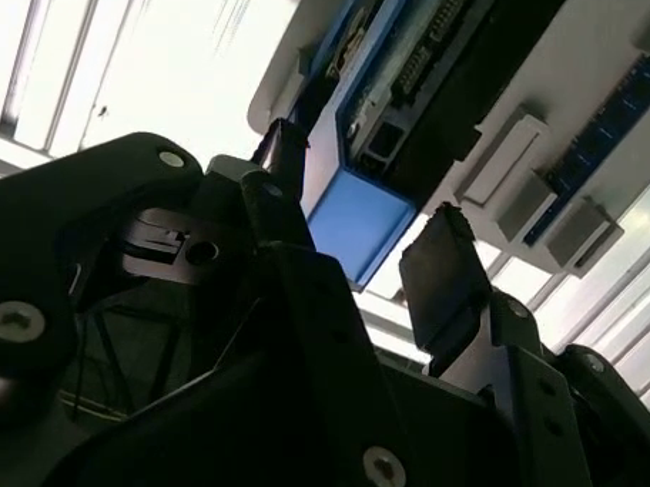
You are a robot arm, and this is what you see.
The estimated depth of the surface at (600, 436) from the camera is 0.104 m.
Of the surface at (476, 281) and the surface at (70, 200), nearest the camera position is the surface at (70, 200).
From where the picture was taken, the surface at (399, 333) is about 0.365 m away.
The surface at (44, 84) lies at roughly 0.274 m from the camera.
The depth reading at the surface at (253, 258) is 0.096 m.
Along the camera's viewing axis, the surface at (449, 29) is 0.118 m out.
